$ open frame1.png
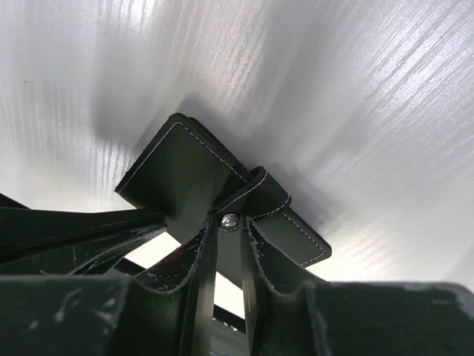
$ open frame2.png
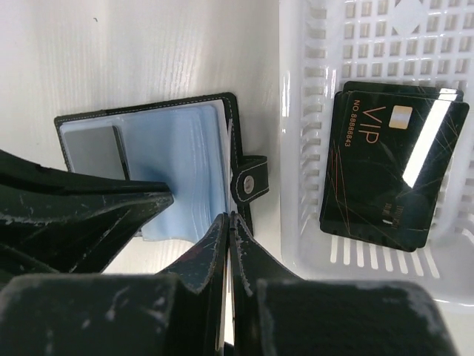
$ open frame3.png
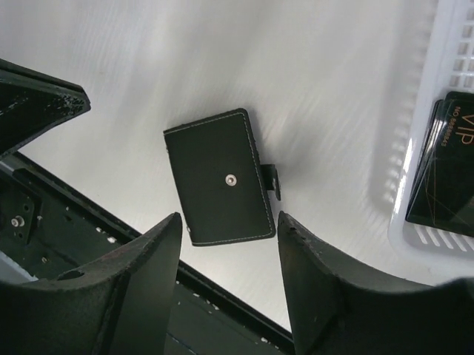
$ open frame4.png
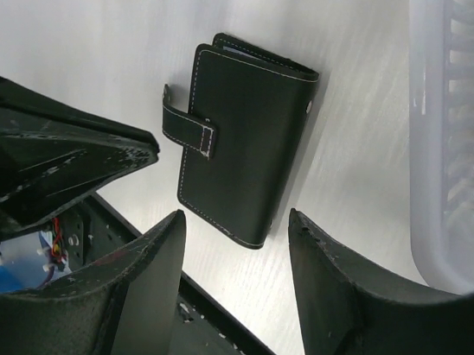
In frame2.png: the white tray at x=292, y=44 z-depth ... 124 mm
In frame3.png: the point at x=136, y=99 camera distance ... 259 mm
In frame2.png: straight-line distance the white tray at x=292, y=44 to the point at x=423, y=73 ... 71 mm
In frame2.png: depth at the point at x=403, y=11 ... 138 mm
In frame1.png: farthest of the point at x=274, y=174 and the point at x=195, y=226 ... the point at x=195, y=226
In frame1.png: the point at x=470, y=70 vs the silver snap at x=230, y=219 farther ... the silver snap at x=230, y=219
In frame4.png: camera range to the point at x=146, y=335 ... 87 mm
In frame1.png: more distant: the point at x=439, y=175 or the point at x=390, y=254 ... the point at x=390, y=254
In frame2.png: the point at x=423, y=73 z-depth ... 143 mm
